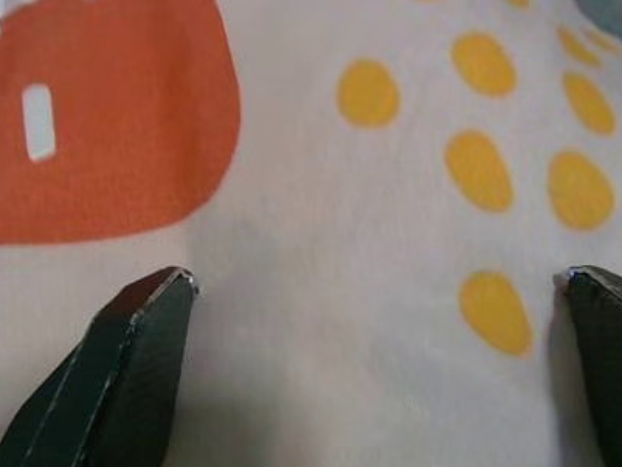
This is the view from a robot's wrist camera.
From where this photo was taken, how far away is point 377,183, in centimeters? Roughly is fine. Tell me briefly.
That's 11 centimetres.

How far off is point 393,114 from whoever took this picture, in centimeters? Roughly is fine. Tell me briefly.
11 centimetres, roughly.

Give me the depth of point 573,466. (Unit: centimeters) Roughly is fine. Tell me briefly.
It's 9 centimetres away.

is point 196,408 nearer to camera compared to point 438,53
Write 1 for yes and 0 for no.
1

